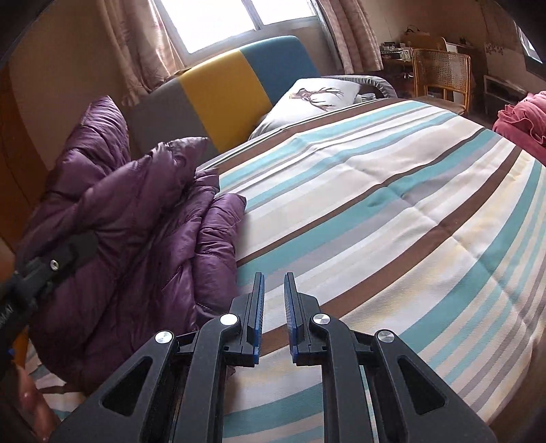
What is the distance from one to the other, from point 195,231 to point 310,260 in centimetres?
9.5

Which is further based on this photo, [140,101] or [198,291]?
[140,101]

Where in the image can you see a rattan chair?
[440, 72]

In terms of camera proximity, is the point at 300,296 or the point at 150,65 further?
the point at 150,65

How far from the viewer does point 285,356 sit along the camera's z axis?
0.123m

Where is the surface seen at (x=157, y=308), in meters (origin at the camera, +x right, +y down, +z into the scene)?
(-0.079, 0.056, 0.122)

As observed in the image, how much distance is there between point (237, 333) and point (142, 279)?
10.2 centimetres

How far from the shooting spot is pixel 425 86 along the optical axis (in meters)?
0.832

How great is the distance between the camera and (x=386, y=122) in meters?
0.308

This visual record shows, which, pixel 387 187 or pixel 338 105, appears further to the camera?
pixel 338 105

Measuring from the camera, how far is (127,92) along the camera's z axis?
0.827m

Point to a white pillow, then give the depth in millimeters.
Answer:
(314, 95), 684 millimeters

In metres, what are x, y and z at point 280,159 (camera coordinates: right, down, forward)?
(0.011, -0.105, 0.320)

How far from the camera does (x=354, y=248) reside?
163mm

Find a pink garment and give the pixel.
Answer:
(522,119)

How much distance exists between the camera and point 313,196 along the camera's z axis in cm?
22.9

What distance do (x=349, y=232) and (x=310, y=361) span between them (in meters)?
0.131

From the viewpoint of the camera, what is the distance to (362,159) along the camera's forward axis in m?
0.249

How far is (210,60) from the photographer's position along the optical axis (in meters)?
0.845

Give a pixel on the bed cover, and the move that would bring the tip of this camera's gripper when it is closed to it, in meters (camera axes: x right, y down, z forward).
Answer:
[392,204], offset (0.112, -0.058, 0.049)

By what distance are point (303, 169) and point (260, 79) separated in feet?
3.152
